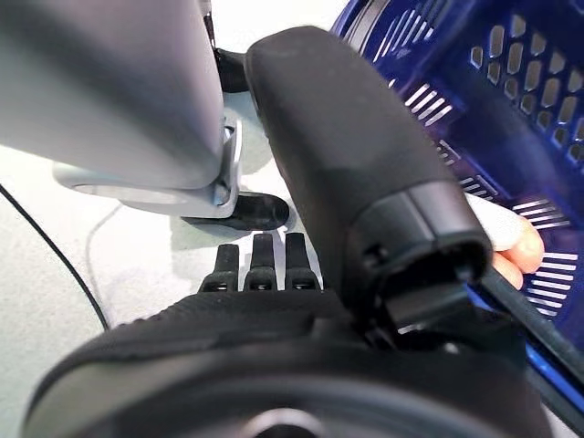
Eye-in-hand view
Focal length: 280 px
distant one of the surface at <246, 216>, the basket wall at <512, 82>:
surface at <246, 216>
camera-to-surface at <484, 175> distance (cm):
40.9
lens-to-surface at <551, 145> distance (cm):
33.0
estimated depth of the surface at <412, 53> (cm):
32.1
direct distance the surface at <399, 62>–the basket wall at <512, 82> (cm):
12.6
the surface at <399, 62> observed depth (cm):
32.7
